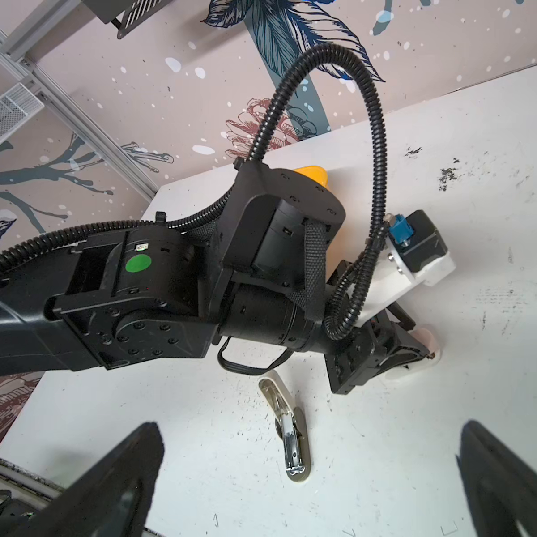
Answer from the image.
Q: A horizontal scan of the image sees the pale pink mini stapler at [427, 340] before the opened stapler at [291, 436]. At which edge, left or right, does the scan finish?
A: Left.
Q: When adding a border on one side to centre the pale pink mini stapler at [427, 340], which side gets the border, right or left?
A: Right.
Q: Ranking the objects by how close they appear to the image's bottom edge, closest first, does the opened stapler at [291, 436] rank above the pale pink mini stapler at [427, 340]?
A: Yes.
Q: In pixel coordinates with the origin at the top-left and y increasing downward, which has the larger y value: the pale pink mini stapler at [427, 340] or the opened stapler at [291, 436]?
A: The opened stapler.
